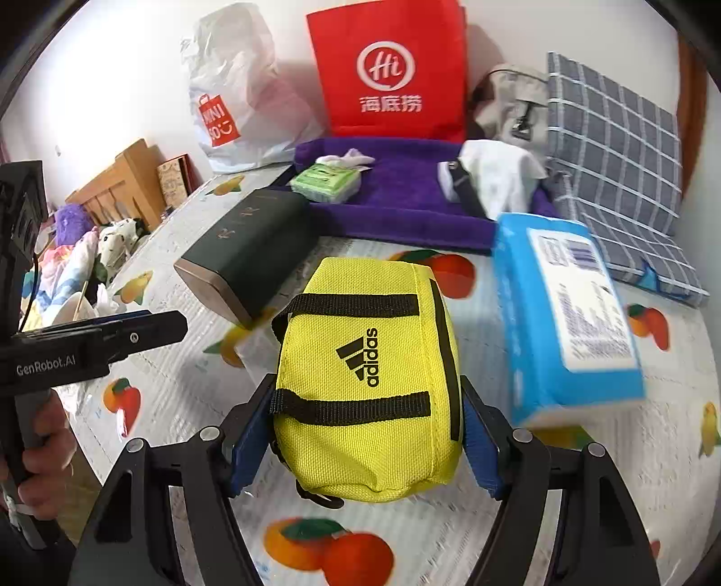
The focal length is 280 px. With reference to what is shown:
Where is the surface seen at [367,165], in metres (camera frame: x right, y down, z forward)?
(0.002, -0.212, 0.379)

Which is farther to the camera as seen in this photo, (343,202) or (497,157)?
(343,202)

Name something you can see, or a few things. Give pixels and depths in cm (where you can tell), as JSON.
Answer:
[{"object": "blue wipes pack", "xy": [563, 310], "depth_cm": 13.7}, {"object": "grey checked cushion", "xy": [617, 172]}]

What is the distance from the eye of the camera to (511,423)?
0.154 metres

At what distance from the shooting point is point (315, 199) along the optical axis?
310 mm

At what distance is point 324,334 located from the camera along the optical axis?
0.379 ft

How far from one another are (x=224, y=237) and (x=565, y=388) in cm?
26.6

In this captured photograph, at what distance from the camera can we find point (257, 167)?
17.07 inches

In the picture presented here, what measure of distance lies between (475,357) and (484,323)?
31 millimetres

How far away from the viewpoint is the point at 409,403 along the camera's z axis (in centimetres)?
9.7

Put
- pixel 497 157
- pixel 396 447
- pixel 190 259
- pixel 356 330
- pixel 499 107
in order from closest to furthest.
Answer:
1. pixel 396 447
2. pixel 356 330
3. pixel 190 259
4. pixel 497 157
5. pixel 499 107

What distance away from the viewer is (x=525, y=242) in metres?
0.173

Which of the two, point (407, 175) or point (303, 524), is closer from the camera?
point (303, 524)

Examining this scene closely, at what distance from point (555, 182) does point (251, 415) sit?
37.8 cm

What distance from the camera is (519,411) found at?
14.1cm

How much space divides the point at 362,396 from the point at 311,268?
0.607ft

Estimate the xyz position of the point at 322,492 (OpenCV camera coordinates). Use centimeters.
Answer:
(-1.6, 6.6, 8.2)

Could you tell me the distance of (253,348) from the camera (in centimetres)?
21.3
